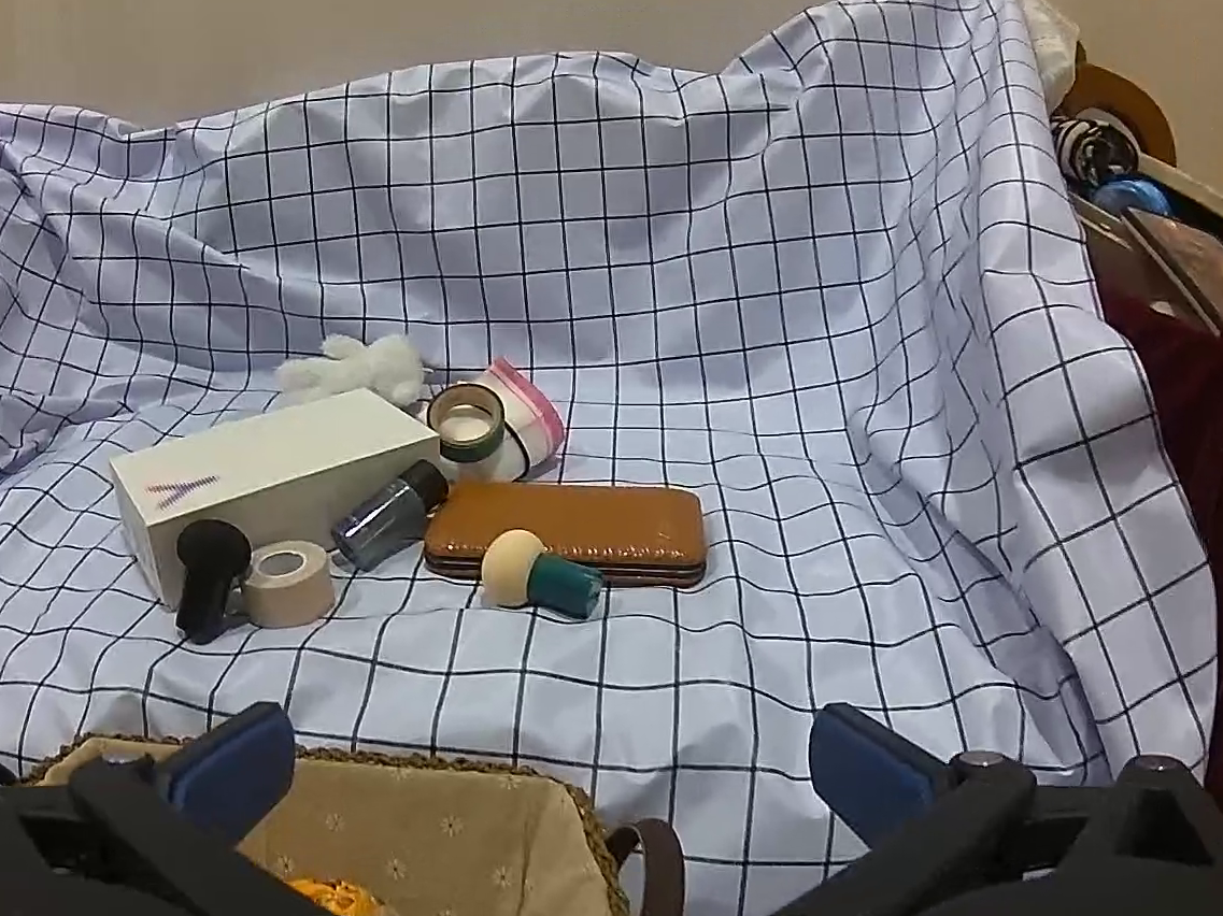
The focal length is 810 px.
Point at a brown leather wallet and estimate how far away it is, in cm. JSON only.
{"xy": [642, 535], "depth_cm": 43.3}
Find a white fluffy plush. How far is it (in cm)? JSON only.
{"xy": [385, 366], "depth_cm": 59.3}
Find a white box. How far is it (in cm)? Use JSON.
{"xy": [283, 472], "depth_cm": 41.9}
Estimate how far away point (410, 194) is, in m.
0.60
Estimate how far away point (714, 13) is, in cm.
57.5
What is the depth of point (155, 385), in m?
0.62
